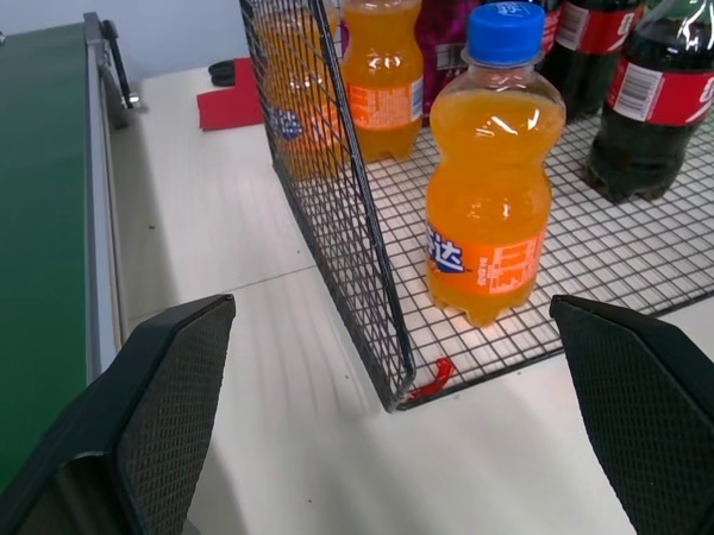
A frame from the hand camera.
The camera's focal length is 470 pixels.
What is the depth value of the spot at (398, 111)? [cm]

36.5 cm

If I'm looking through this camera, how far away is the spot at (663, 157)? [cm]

31.4 cm

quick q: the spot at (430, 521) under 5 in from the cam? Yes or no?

no

